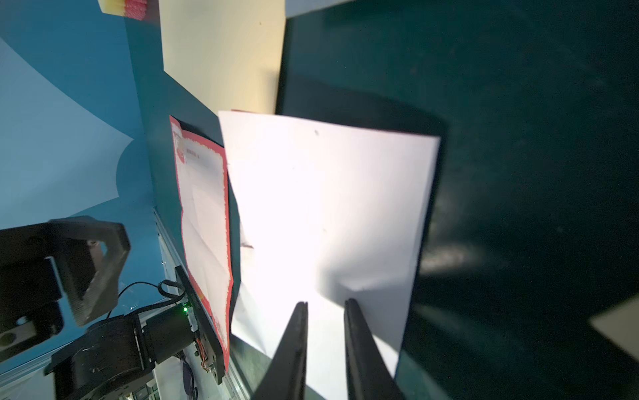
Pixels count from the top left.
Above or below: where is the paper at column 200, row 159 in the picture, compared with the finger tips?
In the picture, the paper at column 200, row 159 is above the finger tips.
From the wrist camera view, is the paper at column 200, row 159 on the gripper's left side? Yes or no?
yes
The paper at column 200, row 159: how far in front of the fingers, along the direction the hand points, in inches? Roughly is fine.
6 inches in the pointing direction.
